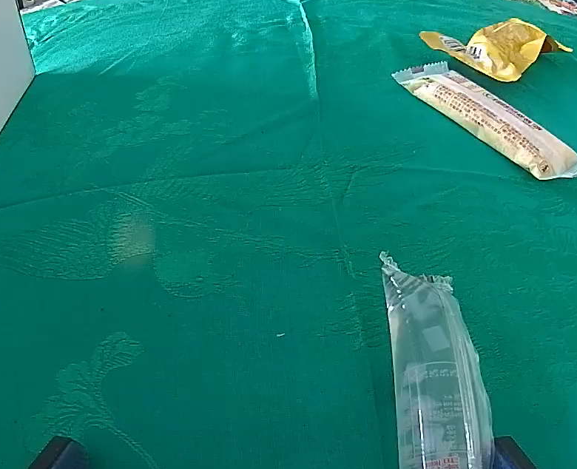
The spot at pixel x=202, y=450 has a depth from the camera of eleven centimetres.
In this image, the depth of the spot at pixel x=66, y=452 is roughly nine centimetres.
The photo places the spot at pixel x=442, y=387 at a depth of eleven centimetres.
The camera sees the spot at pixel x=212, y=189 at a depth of eighteen centimetres.
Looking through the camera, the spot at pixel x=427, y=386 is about eleven centimetres away.
